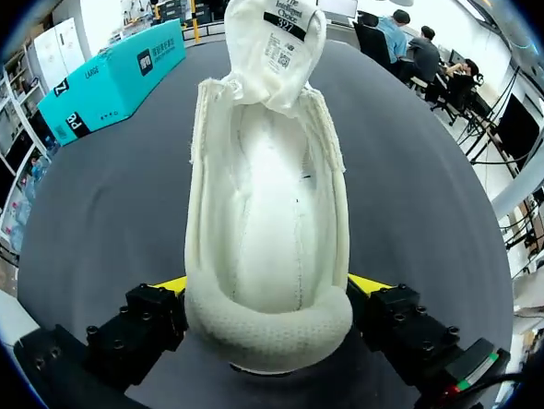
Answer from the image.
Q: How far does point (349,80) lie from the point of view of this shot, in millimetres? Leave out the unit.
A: 343
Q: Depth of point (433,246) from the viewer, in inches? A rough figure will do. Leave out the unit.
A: 6
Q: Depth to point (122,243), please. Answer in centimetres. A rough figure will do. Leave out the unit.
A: 16
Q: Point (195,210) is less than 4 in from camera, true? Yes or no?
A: yes
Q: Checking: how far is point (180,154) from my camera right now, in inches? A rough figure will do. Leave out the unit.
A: 9
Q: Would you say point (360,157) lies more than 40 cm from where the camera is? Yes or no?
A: no
